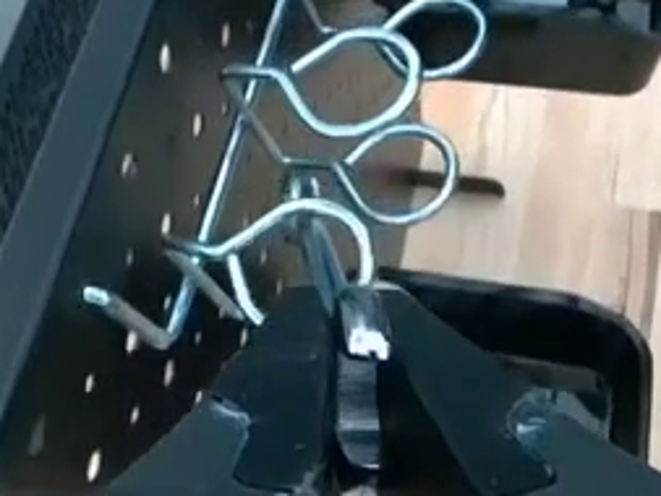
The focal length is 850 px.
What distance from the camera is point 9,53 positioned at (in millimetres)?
985

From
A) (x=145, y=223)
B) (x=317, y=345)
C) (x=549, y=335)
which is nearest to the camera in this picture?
(x=317, y=345)

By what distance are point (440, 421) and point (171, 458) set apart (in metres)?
0.023

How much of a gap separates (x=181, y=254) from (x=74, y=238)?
0.128 feet

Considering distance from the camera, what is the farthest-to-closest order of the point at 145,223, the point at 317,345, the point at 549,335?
the point at 549,335 → the point at 145,223 → the point at 317,345

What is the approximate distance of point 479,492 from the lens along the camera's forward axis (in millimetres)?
65

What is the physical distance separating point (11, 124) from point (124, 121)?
834 mm

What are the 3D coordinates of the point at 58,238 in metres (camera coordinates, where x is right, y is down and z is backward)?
(-0.052, -0.002, -0.160)

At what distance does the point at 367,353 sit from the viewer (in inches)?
3.73

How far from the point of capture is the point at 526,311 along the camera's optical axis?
50.5cm

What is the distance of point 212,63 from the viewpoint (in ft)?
0.667

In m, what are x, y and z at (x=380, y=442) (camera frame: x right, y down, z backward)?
(0.005, 0.021, -0.096)

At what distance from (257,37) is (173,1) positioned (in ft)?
0.141

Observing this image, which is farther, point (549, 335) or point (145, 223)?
point (549, 335)

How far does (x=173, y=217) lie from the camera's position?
7.67 inches

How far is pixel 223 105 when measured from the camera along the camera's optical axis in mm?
210

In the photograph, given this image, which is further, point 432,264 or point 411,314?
point 432,264

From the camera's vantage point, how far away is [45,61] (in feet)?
3.171

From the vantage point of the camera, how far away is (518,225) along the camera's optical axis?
60.1 centimetres

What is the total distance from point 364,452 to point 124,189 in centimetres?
10.0

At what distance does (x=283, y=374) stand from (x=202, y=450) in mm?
15

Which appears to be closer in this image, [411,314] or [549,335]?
[411,314]

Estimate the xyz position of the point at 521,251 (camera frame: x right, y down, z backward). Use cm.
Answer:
(13.0, 0.2, -59.4)
